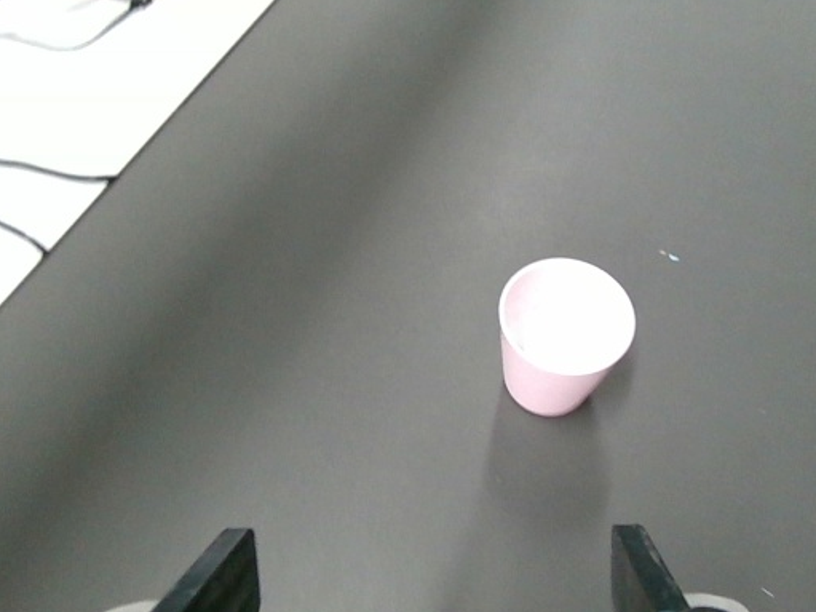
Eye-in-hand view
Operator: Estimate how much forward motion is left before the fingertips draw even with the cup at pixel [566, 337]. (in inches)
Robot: 9.2 in
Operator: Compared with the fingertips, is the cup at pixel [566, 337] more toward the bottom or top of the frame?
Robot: top
